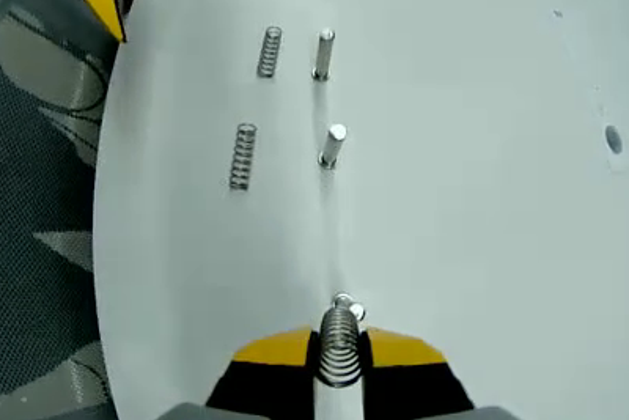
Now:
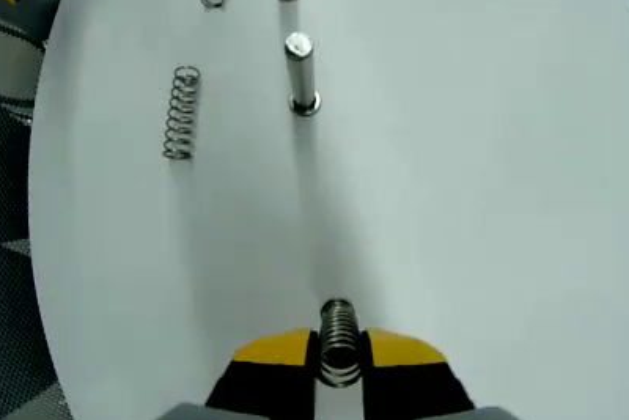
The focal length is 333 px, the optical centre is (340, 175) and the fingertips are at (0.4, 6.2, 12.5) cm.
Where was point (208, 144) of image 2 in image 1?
[259, 182]
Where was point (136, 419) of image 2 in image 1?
[167, 390]
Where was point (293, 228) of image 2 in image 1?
[315, 254]
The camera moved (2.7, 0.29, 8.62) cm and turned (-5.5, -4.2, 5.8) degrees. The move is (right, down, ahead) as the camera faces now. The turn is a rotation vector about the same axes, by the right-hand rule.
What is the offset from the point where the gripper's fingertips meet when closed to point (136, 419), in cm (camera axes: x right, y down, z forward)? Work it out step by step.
Same point in image 1: (167, 390)
Lens distortion: too large to triangulate
Estimated depth ≈ 13.3 cm
Right of the camera ≈ -12.6 cm
Down from the camera ≈ 14.9 cm
From the fingertips = (right, down, depth) − fingertips = (-12.6, 14.9, 13.3) − (0.4, 6.2, 12.5) = (-13.0, 8.7, 0.8) cm
Is that point where the fingertips would close? no
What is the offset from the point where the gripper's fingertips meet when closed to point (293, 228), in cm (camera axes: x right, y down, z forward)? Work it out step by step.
Same point in image 1: (315, 254)
Lens distortion: small
Without the rotation = (315, 254) rotated by (5.5, 4.2, -5.8) degrees = (346, 222)
Parallax in x = 346 − 293 = 53 px
Pixels from centre = 346 − 340 = 6 px
Depth = (focal length × move right − pixels from centre × move ahead) ÷ parallax = (333 × 2.7 − 6 × 8.62) ÷ 53 = (899.1 − 51.72) ÷ 53 = 847.38 ÷ 53 = 16.0 cm
Right of the camera = (x − centre x) × depth ÷ focal length = (293 − 340) × 16.0 ÷ 333 = -2.3 cm
Down from the camera = (y − centre y) × depth ÷ focal length = (228 − 175) × 16.0 ÷ 333 = 2.5 cm
From the fingertips = (right, down, depth) − fingertips = (-2.3, 2.5, 16.0) − (0.4, 6.2, 12.5) = (-2.7, -3.7, 3.5) cm
Is that point where the fingertips would close? no
